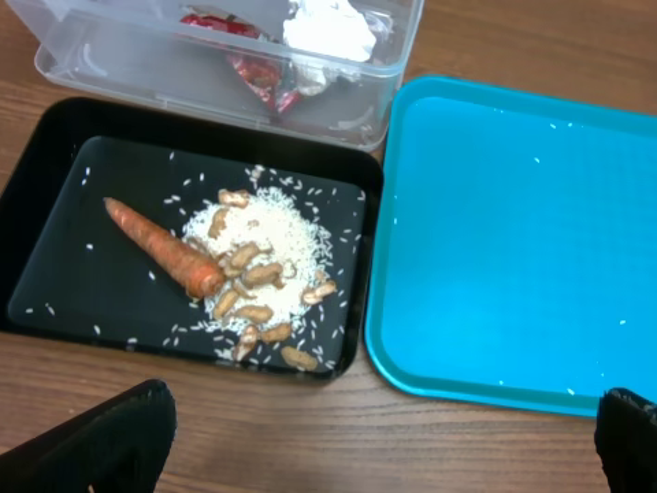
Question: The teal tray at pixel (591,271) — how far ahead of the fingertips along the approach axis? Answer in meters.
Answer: 0.279 meters

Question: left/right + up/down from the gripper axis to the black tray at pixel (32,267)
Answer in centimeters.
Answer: 26.8 centimeters to the left, then 8.7 centimeters down

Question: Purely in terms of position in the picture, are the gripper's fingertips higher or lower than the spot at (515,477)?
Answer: higher

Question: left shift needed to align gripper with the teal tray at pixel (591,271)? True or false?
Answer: false

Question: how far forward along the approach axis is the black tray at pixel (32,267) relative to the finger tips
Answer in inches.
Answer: 8.7 inches

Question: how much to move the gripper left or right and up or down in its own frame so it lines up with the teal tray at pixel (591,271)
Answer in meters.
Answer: 0.184 meters to the right, then 0.123 meters down

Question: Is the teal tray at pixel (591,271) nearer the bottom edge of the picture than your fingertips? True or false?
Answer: false

